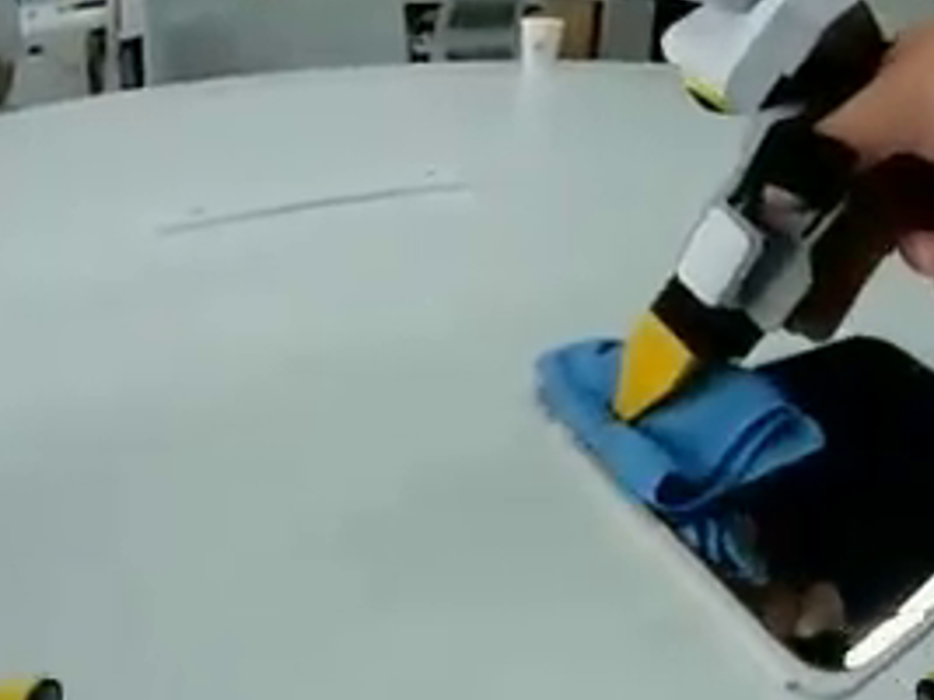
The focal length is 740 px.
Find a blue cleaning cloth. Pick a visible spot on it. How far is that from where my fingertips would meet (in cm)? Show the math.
Where the fingertips would meet: pixel (462, 680), depth ≈ 12.4 cm
Blue cleaning cloth: pixel (732, 432), depth ≈ 26.9 cm
Forward = object depth - fingertip depth = 26.9 - 12.4 = 14.5 cm
Right of the fingertips ≈ 9.9 cm
Down from the fingertips ≈ -3.6 cm
Straight-line distance = √(forward² + right² + down²) = √(14.5² + 9.9² + (-3.6)²) = 17.9 cm
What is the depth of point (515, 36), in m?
3.13
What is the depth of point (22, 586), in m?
0.23
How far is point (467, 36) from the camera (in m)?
3.02
